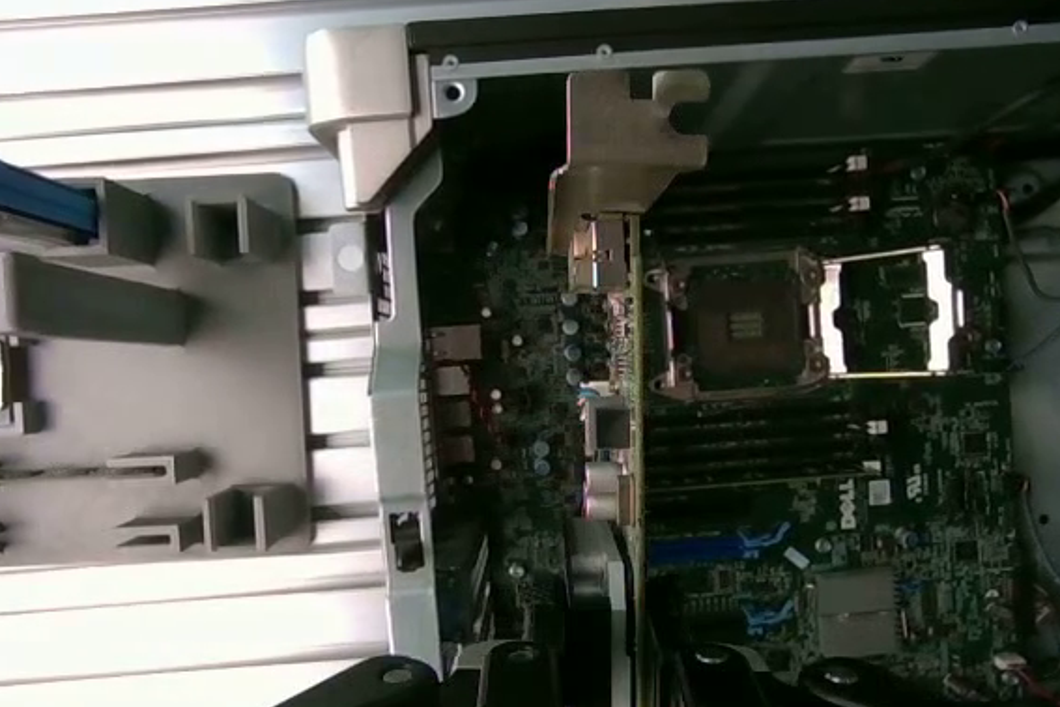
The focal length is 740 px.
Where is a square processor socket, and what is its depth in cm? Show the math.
Location: (743, 320)
Edge pixels: (664, 331), (819, 320)
Size in the image = sqrt((819 - 664)^2 + (331 - 320)^2) = 155 px
Physical size: about 8.2 cm
Depth = focal length * physical size / size in the image = 740 * 8.2 / 155 = 39.1 cm
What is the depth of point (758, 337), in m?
0.389
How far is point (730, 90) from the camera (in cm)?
28.7
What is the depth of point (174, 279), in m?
0.398
